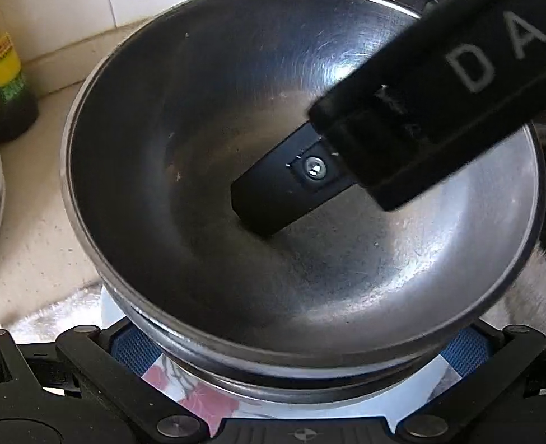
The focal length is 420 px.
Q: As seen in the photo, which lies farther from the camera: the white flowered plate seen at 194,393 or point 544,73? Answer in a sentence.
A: As for the white flowered plate seen at 194,393 and point 544,73, the farther away is the white flowered plate seen at 194,393.
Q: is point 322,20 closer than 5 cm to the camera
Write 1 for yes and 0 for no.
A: 0
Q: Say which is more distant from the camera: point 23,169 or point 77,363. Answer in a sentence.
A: Of point 23,169 and point 77,363, the more remote from the camera is point 23,169.
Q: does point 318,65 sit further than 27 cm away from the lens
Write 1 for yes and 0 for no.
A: 0
